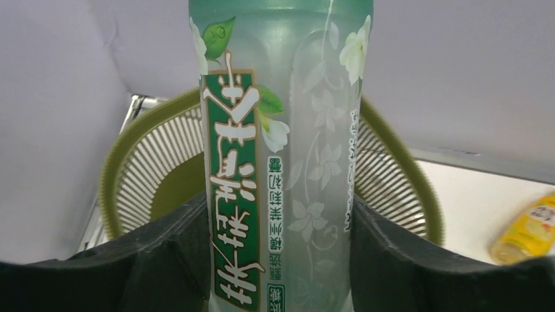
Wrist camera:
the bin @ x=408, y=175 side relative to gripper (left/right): Right
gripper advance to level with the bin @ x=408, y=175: 9.2 centimeters
